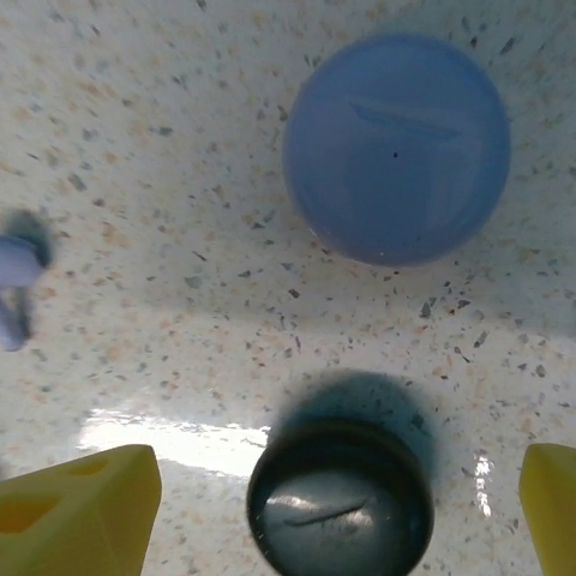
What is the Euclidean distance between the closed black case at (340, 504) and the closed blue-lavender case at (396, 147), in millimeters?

Somewhere around 85 mm.

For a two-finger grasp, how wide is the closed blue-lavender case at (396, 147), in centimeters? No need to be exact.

roughly 5 cm

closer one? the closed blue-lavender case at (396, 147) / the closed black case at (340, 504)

The closer one is the closed blue-lavender case.

